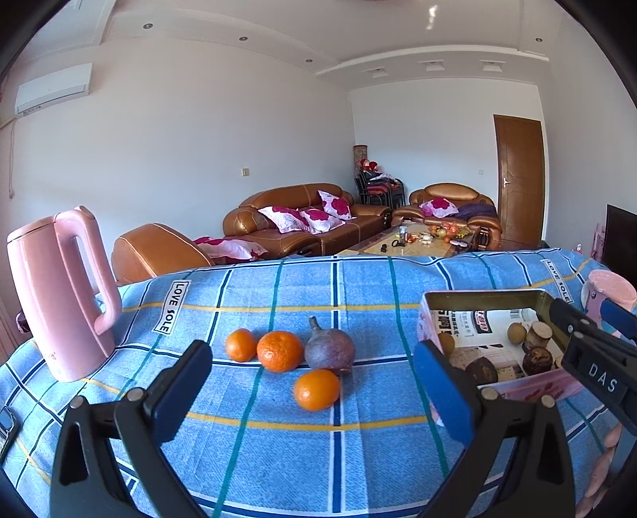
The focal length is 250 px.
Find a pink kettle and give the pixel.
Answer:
(64, 295)

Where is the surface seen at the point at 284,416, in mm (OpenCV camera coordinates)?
(-22, 119, 177)

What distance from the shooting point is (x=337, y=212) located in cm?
286.0

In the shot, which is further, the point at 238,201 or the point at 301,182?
the point at 301,182

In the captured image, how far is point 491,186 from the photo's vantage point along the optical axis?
290.1 cm

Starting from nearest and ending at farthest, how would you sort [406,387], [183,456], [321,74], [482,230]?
1. [183,456]
2. [406,387]
3. [482,230]
4. [321,74]

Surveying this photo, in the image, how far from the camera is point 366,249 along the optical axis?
1599mm

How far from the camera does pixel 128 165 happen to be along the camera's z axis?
1.50 meters

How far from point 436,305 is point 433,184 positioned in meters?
3.75

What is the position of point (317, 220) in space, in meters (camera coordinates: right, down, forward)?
(0.059, -0.515, 2.404)

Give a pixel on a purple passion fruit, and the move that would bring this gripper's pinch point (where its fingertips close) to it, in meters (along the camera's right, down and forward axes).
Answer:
(330, 352), offset (0.017, 0.034, 0.073)

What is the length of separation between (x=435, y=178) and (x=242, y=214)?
122.08 inches

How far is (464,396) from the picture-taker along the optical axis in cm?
6.3

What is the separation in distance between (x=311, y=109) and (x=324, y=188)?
1310 millimetres

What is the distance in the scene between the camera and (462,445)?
123mm

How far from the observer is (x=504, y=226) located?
2.99 m

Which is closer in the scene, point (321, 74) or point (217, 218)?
point (217, 218)

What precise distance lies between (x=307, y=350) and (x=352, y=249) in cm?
146.3

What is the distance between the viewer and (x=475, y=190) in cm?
307.9
